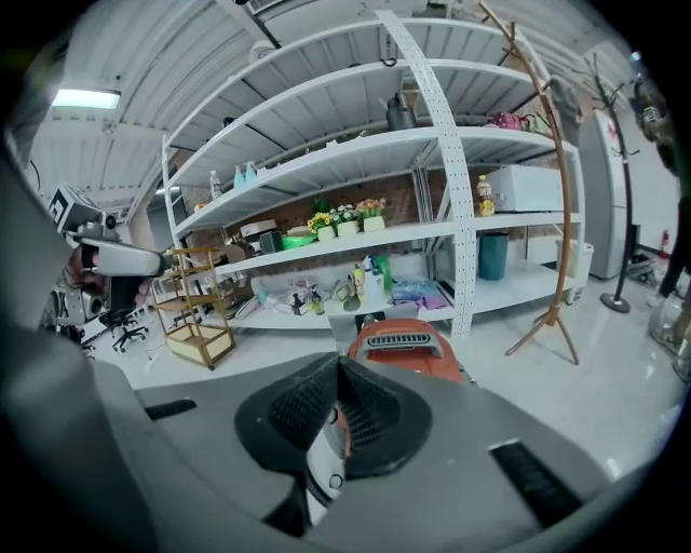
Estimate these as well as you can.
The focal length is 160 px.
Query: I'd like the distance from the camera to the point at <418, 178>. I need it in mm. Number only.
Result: 1050
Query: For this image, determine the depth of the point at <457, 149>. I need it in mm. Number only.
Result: 506
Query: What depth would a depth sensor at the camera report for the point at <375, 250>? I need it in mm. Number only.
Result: 1364
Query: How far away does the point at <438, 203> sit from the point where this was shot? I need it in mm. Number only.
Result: 1136
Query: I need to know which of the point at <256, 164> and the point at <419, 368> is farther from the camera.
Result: point at <256, 164>
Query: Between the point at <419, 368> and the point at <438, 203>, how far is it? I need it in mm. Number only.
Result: 1332
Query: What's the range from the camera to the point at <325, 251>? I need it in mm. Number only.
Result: 777
